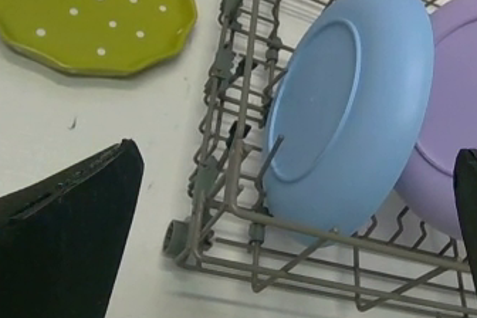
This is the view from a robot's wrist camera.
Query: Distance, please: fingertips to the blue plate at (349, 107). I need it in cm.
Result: around 19.6 cm
